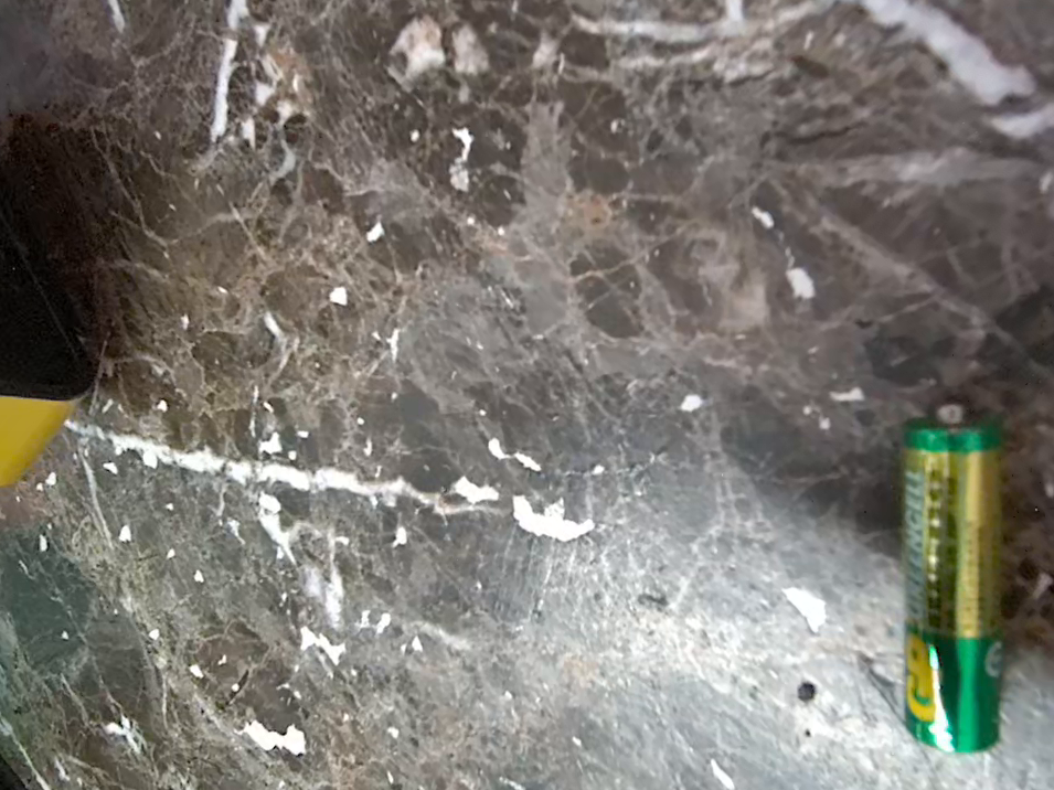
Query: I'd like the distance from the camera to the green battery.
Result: That's 10.8 cm.
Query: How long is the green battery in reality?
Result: Probably 4.7 cm.
